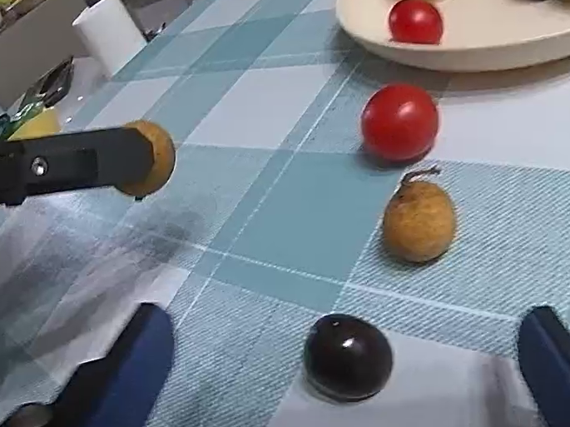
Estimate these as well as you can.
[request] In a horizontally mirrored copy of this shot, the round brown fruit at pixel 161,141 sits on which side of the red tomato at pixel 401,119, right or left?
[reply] right
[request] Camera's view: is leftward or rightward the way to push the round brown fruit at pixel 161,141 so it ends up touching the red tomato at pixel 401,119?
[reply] rightward
